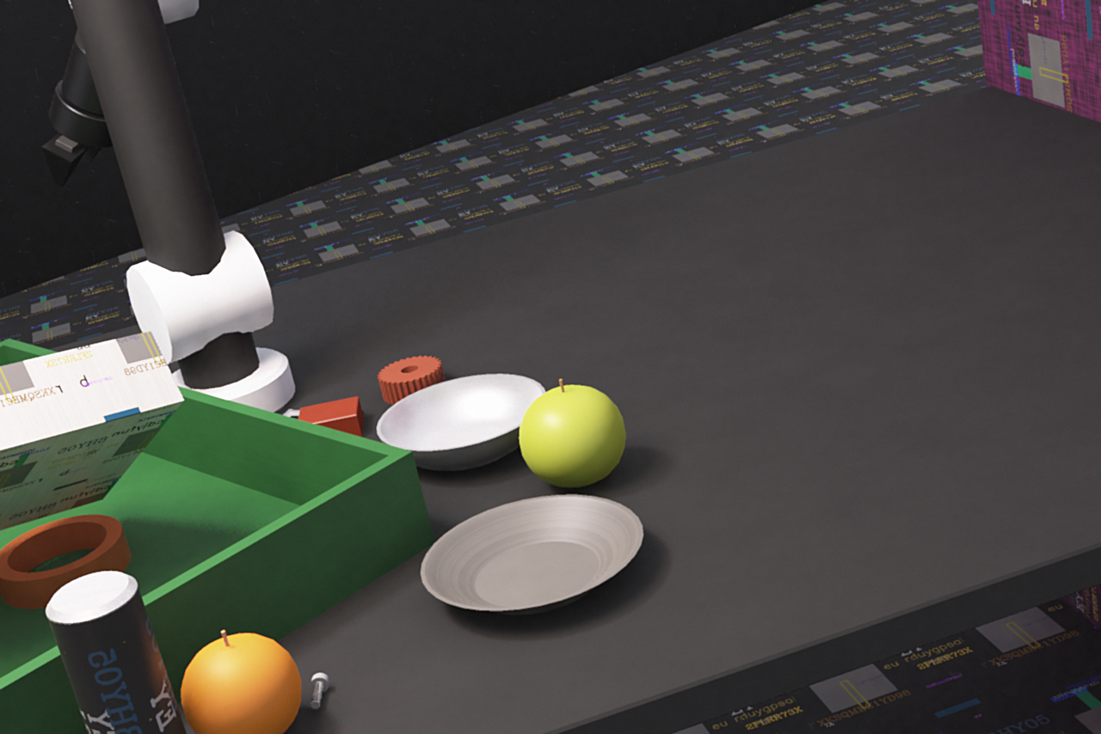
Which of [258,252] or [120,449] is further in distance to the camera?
[258,252]

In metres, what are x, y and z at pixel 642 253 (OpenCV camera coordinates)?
(0.093, -0.116, 1.759)

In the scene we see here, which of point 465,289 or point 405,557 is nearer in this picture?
point 405,557

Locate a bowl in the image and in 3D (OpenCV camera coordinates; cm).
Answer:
(460, 420), at (-7.4, 4.5, 143.6)

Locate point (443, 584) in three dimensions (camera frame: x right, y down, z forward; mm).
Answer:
(-72, 147, 1170)

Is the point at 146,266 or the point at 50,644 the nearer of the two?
the point at 50,644

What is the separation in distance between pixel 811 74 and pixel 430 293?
3423 millimetres

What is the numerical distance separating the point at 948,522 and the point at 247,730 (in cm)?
47.3

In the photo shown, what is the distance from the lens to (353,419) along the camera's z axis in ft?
4.791

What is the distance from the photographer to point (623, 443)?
128.6 cm

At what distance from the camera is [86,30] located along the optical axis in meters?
1.426

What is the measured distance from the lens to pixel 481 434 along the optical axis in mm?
1414

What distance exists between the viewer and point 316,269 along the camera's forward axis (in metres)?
4.203

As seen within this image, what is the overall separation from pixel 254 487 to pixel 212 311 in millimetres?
187

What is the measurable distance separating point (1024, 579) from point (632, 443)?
36.5 cm

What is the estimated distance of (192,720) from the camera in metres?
1.037

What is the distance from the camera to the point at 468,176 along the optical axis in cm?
469.9

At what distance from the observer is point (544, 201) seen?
4.354 m
